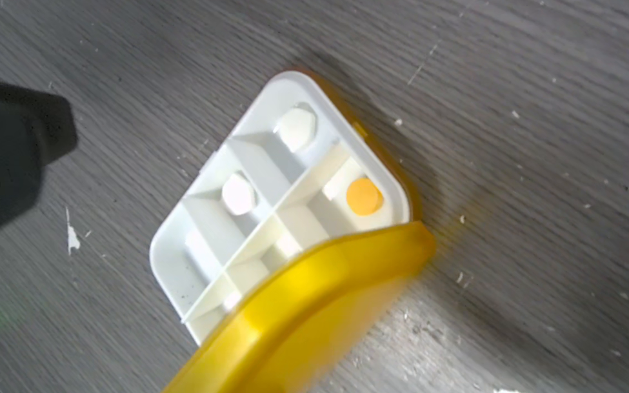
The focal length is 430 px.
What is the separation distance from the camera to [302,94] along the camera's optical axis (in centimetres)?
14.4

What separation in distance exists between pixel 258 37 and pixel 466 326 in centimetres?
12.0

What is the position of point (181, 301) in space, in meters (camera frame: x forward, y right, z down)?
(0.172, -0.046, 0.035)

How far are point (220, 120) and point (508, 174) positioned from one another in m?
0.11

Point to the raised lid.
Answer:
(302,315)

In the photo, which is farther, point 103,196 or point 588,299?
point 103,196

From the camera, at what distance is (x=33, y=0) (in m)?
0.23

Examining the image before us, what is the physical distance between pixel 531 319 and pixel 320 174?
0.08 metres

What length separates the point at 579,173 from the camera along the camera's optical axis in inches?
4.34

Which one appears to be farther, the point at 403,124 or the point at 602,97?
the point at 403,124

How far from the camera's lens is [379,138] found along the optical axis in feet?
0.47

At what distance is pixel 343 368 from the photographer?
0.16 meters

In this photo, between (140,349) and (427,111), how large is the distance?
0.16 metres

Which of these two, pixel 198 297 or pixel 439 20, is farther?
pixel 198 297

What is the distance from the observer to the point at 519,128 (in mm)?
118

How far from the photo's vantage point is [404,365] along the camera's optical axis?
0.472ft

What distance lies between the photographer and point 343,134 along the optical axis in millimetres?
138

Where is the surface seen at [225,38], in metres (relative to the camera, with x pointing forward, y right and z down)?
(0.173, -0.032, -0.057)
